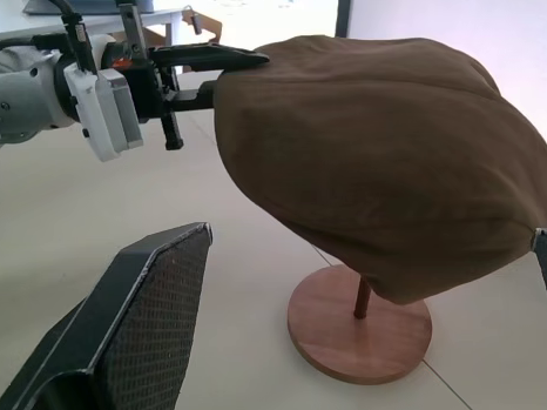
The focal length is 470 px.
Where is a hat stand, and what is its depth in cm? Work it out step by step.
Location: (364, 340)
Opposite edges: (290, 299), (421, 359)
Size in the image = sqrt((421 - 290)**2 + (359 - 299)**2) = 144 px
Physical size ~ 13.8 cm
Depth = focal length * physical size / size in the image = 470 * 13.8 / 144 = 45.0 cm
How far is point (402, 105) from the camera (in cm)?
27.5
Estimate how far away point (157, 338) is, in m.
0.075
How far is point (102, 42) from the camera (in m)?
0.332
